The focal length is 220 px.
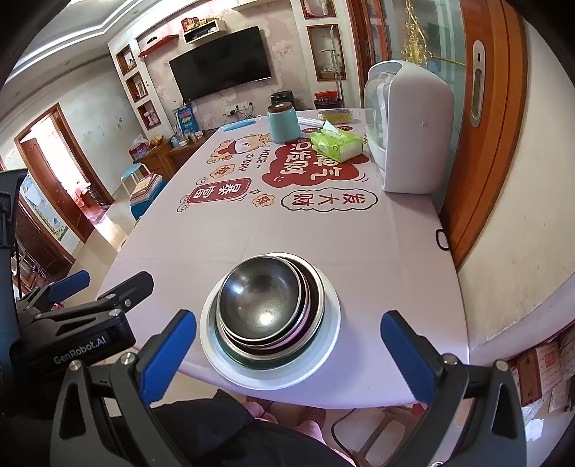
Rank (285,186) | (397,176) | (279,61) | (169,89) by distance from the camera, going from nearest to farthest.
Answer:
(397,176) < (285,186) < (279,61) < (169,89)

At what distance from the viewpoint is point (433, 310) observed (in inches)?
10.98

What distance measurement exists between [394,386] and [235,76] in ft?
8.334

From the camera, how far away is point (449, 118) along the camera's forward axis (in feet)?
0.887

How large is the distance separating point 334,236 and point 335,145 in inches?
11.49

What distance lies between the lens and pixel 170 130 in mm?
2195

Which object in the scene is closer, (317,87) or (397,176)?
(397,176)

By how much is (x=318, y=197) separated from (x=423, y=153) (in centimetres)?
25.5

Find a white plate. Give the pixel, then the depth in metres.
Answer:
(329, 345), 0.275 metres

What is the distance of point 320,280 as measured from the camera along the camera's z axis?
0.270 m

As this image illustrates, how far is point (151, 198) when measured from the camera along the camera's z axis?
1.280 metres

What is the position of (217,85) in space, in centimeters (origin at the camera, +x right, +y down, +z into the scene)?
(-76.5, -173.6, 179.9)

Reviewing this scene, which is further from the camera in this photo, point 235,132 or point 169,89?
point 169,89

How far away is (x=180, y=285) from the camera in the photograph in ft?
1.345

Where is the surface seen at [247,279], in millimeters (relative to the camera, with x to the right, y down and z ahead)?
(-52, 40, 275)

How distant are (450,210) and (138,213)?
1.745 meters

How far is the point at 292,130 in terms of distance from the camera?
0.688 metres

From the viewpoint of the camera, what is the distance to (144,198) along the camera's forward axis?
4.103ft
